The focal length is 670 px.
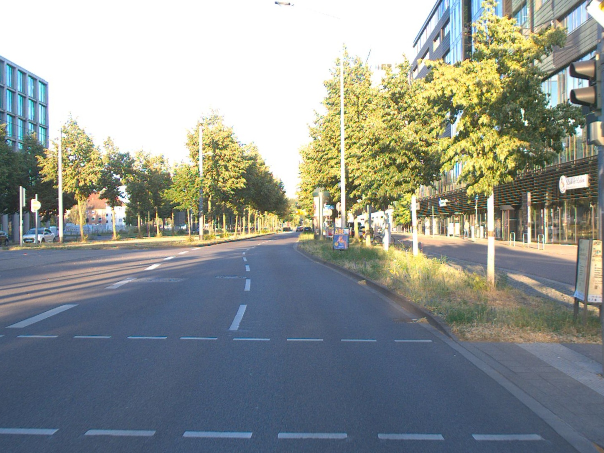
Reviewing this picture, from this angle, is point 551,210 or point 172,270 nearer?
point 172,270

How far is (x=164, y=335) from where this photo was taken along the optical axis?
924 centimetres

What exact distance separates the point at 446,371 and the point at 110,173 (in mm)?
65695

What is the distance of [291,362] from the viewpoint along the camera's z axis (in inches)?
293

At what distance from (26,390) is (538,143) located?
8.69 m

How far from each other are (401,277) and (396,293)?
4.25 feet

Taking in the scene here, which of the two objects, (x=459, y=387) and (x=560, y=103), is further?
(x=560, y=103)

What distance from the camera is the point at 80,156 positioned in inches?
2265

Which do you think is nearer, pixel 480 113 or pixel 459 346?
pixel 459 346

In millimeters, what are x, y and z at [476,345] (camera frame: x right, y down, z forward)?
(2211, 1439, 8515)

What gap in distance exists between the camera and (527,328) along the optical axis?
908cm

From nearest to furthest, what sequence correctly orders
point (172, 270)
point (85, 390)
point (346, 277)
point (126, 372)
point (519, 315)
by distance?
point (85, 390), point (126, 372), point (519, 315), point (346, 277), point (172, 270)

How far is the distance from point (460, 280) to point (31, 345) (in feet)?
31.8

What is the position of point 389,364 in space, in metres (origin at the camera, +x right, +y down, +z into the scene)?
(0.96, 1.44, 7.41)

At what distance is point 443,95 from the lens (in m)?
11.7

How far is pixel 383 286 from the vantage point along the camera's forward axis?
1514 cm

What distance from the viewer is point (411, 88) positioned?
20896 millimetres

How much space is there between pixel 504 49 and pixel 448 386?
7.56 m

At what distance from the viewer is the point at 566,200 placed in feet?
145

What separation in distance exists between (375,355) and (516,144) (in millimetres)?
4618

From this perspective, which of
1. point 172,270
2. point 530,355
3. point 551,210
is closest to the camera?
point 530,355

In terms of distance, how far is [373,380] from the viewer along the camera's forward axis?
6.59 metres

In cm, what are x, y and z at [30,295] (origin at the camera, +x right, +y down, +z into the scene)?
(-555, 135, 1396)
